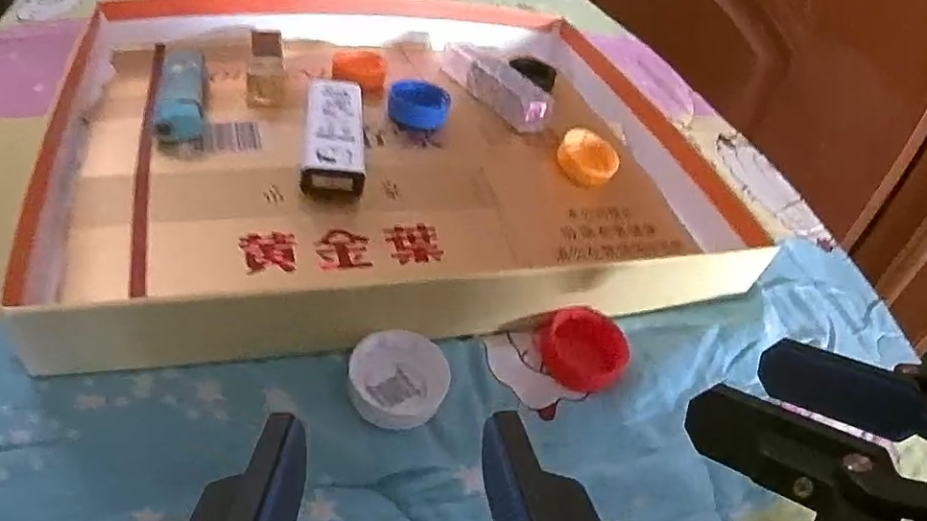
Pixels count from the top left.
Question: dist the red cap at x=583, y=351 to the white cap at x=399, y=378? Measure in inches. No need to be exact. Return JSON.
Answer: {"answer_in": 3}

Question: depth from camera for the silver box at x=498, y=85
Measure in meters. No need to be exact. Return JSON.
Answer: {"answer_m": 0.29}

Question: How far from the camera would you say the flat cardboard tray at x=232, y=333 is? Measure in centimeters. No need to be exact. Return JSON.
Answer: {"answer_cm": 17}

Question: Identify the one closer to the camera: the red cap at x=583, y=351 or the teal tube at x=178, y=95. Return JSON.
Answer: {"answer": "red cap"}

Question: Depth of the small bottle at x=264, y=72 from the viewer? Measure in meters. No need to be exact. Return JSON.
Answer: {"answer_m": 0.26}

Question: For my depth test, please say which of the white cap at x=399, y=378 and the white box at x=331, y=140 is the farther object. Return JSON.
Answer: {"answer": "white box"}

